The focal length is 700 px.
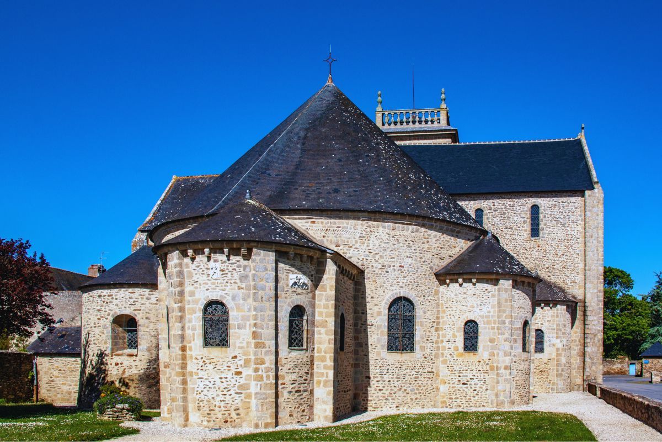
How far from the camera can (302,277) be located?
1748cm

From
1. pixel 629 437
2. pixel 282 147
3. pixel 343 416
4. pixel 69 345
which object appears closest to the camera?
pixel 629 437

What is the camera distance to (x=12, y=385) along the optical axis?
2684 cm

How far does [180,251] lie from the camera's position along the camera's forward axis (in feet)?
56.0

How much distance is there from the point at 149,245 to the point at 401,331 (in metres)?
11.2

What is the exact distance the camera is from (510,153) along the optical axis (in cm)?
3544

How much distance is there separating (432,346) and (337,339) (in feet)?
15.6

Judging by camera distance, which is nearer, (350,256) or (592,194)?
(350,256)

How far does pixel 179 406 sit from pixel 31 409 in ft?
30.8

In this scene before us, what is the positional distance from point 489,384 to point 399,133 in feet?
75.1

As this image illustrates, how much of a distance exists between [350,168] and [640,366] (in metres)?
34.4

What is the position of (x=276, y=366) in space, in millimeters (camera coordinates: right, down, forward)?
(-1324, 3492, 16766)

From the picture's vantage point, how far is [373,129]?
24734 mm

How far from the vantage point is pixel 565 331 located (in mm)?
29781

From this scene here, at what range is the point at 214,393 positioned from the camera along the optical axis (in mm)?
16359

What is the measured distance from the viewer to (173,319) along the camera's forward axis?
17031 millimetres

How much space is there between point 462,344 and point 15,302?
43.1ft

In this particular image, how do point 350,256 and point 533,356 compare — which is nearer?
point 350,256

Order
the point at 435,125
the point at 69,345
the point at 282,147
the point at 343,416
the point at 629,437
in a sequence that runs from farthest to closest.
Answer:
the point at 435,125, the point at 69,345, the point at 282,147, the point at 343,416, the point at 629,437

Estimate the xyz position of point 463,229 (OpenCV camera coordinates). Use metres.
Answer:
(4.36, 0.26, 22.94)

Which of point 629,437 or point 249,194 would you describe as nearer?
point 629,437

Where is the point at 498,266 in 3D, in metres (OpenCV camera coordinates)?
(5.20, 1.41, 21.58)

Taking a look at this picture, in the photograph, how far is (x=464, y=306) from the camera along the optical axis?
2175 centimetres
